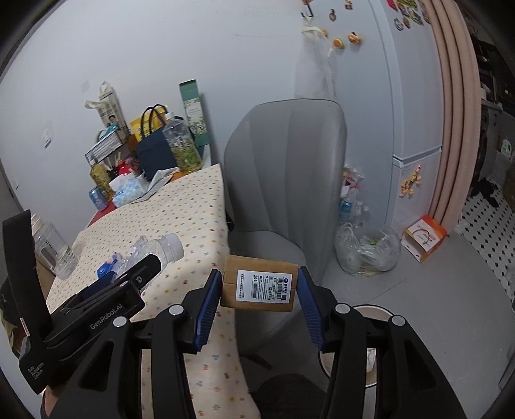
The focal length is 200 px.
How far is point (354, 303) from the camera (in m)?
0.849
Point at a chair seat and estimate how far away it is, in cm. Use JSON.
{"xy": [256, 327], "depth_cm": 49.8}
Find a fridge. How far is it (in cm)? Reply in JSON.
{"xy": [388, 86], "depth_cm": 51.0}
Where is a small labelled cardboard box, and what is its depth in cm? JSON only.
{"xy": [254, 284], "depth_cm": 11.1}
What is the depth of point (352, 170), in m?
1.049
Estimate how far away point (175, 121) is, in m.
0.563
